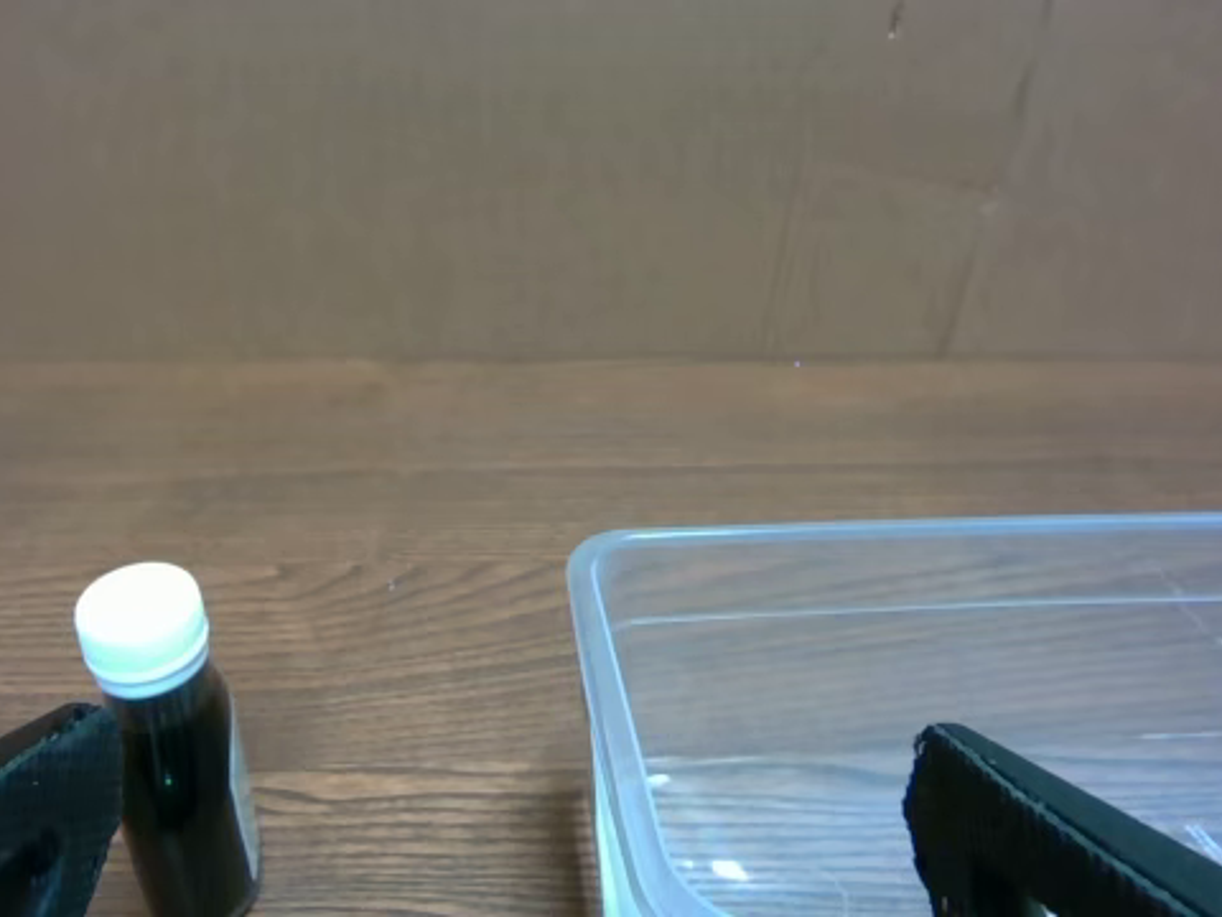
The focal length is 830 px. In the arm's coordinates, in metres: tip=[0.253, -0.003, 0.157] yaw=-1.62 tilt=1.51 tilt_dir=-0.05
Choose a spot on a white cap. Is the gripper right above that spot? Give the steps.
White cap: at (143, 625)
Where the gripper would land: below the image
Error right in the image: about -0.087 m
Error up in the image: about 0.088 m
Image right, in the arm's axes = (cos(yaw), sin(yaw)) = (cos(-1.62), sin(-1.62)) = (-0.049, -0.999)
Image up, in the arm's axes = (-sin(yaw), cos(yaw)) = (0.999, -0.049)
Move = error right * image right + error up * image up = -0.087 * (-0.049, -0.999) + 0.088 * (0.999, -0.049) = (0.092, 0.083) m
New position = tip + move = (0.253, -0.003) + (0.092, 0.083) = (0.345, 0.080) m
Length of the move = sqrt(0.092^2 + 0.083^2) = 0.124 m
Lined up (within 0.02 m)? 0.124 >= 0.02, so no
